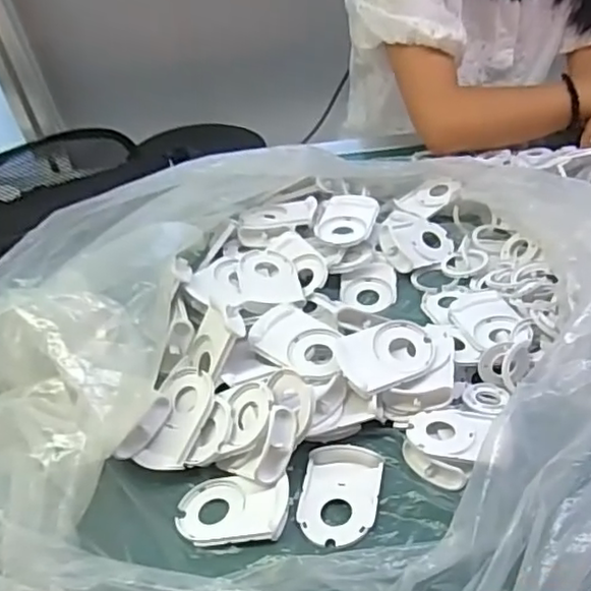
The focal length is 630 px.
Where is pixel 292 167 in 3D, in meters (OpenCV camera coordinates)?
(0.005, -0.131, 0.738)

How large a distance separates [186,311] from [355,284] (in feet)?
0.574

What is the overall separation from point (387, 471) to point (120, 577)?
20.2 cm

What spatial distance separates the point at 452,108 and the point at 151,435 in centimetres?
55.8

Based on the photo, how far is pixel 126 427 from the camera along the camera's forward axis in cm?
49.5

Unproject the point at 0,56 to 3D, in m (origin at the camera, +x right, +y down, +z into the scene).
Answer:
(-0.324, -0.259, 0.875)

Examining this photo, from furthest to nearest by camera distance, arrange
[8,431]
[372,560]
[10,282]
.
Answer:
1. [10,282]
2. [8,431]
3. [372,560]

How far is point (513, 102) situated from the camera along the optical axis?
2.666 feet

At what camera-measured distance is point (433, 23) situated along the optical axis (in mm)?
795

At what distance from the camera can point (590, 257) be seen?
0.530 metres

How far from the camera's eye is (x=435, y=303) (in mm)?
639

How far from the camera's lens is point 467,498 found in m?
0.403

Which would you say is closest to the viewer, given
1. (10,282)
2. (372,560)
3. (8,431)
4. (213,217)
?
(372,560)

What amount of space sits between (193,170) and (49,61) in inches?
43.16

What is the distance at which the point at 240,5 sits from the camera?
4.938 feet

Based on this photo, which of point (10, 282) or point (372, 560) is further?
point (10, 282)

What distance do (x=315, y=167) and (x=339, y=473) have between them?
389 mm

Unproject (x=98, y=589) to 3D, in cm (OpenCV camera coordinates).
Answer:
(-12.4, 19.1, 41.0)

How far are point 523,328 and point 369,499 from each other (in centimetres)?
22.0

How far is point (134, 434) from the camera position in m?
0.515

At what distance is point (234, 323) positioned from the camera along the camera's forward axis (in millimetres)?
540
